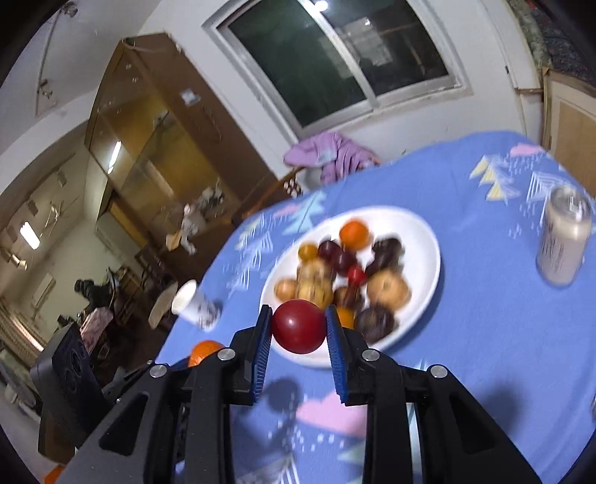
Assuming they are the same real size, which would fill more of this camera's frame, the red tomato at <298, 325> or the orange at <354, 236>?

the red tomato

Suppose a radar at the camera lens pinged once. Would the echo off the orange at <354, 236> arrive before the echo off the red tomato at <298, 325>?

no

